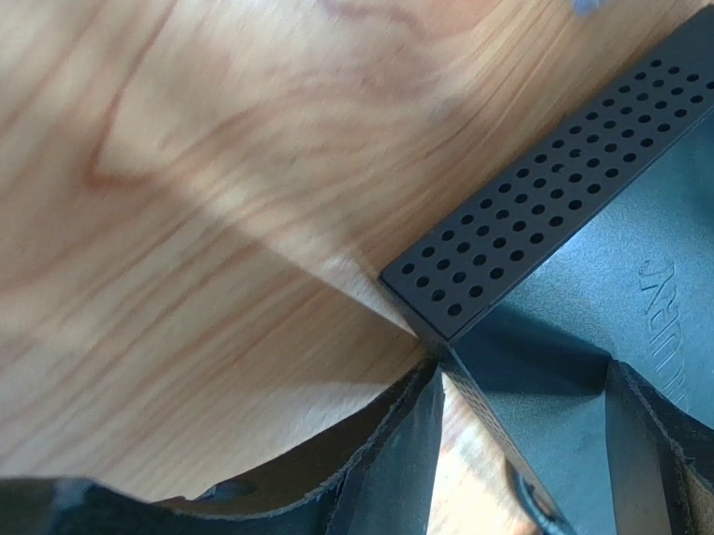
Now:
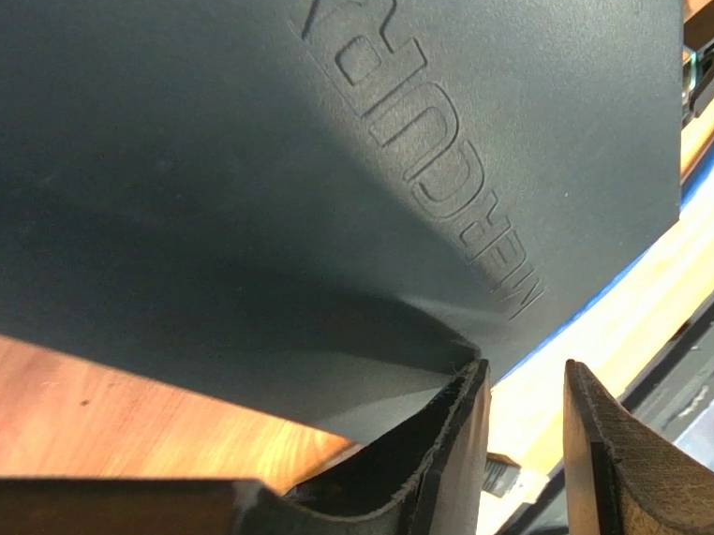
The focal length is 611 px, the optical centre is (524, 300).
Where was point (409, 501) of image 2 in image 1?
on the gripper
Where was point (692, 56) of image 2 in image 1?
out of view
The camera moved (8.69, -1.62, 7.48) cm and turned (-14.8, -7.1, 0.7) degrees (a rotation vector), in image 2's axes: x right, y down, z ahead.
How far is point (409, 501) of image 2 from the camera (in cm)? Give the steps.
In image 1: it moves with the camera, so can't triangulate
Depth by eye ≈ 6.7 cm
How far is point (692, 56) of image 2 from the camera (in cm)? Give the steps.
In image 1: out of view, so can't triangulate
Depth by eye ≈ 13.1 cm
